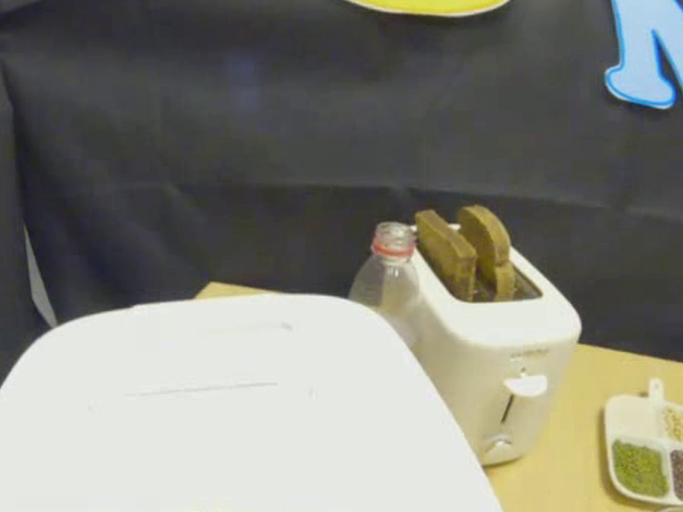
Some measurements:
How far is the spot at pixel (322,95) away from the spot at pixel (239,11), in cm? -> ~10.7 centimetres
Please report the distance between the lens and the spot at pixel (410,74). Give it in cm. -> ~37.2 centimetres
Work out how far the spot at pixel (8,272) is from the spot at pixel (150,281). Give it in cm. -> ~16.3 centimetres
